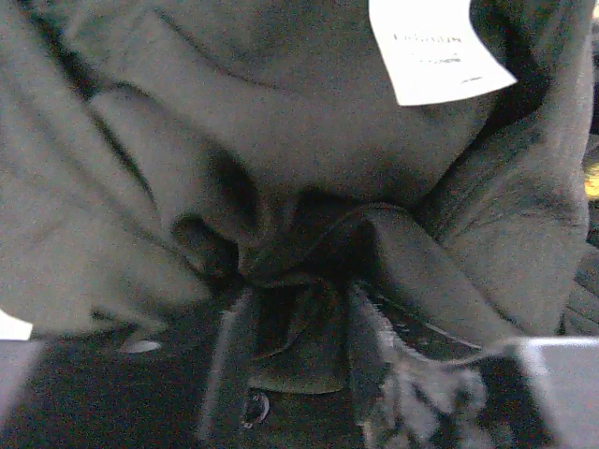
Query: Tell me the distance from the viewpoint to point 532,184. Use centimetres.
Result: Point 532,184 sits about 11.2 centimetres away.
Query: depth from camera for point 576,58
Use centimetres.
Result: 10.3 centimetres or so.
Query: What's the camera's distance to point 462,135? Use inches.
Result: The depth is 4.5 inches.
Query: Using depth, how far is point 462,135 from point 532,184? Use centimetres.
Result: I get 2.6 centimetres.
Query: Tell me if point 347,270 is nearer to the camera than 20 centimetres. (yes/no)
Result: yes
